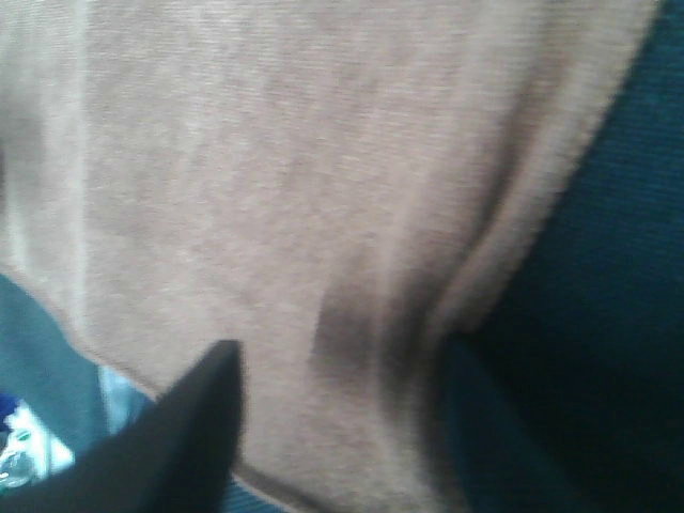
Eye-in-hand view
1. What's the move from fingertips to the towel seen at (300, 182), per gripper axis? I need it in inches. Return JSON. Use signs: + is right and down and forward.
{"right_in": -0.4, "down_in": -1.4, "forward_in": 1.4}
